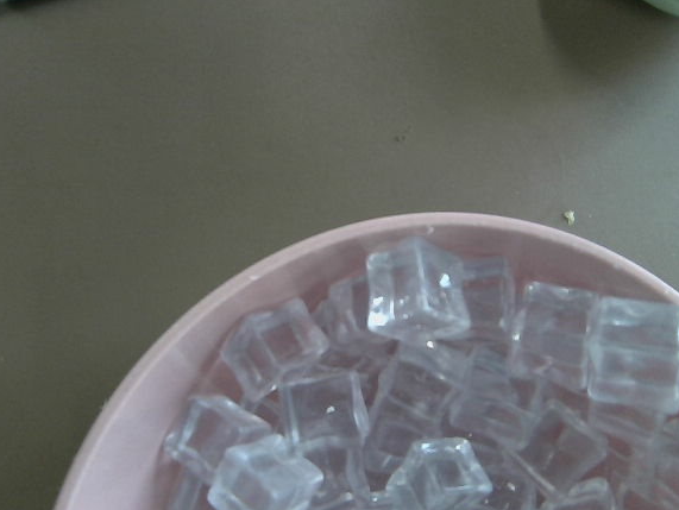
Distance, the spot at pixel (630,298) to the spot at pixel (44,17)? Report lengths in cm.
It comes to 25.9 centimeters.
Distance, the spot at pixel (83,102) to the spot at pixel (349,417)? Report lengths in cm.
It comes to 17.7 centimeters.
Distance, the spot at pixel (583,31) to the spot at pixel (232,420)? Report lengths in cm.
It comes to 24.1 centimeters.
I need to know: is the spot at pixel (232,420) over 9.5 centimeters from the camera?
yes
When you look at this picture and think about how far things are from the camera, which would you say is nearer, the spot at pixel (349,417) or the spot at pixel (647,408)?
The spot at pixel (647,408).
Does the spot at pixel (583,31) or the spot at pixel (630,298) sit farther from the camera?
The spot at pixel (583,31) is deeper.
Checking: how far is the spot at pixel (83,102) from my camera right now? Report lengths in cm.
23.9 centimeters or so.
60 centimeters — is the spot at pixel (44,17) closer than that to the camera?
yes
